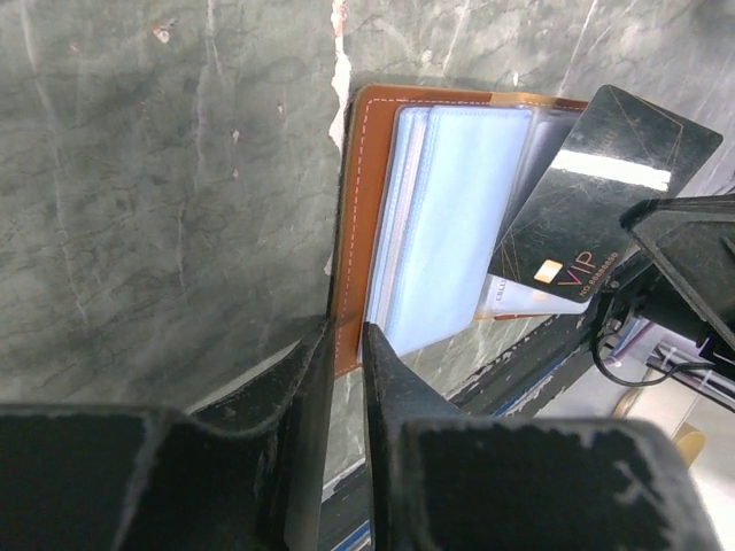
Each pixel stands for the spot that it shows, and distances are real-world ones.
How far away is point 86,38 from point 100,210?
0.107 feet

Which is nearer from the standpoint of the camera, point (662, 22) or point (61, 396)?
point (61, 396)

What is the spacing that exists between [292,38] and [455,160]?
0.064m

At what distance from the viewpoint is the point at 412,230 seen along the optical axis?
147 millimetres

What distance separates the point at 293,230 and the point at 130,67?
0.188ft

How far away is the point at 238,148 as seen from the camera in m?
0.108

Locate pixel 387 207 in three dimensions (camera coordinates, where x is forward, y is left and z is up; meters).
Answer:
(0.139, -0.007, 0.022)

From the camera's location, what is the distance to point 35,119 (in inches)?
3.16

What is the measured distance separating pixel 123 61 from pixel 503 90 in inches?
5.15

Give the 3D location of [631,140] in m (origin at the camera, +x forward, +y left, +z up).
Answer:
(0.162, -0.096, 0.050)

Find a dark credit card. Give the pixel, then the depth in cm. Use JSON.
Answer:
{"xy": [597, 195], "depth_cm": 17.6}

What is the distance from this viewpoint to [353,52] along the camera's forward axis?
0.118 meters

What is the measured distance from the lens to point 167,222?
4.12 inches

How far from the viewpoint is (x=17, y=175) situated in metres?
0.082

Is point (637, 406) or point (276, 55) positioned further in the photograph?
point (637, 406)

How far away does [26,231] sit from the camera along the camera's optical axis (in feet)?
0.285

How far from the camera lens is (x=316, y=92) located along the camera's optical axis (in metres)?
0.116

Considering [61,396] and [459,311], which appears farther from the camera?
[459,311]
